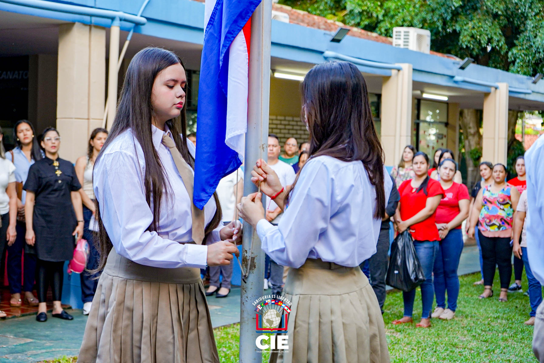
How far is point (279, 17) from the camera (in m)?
11.086
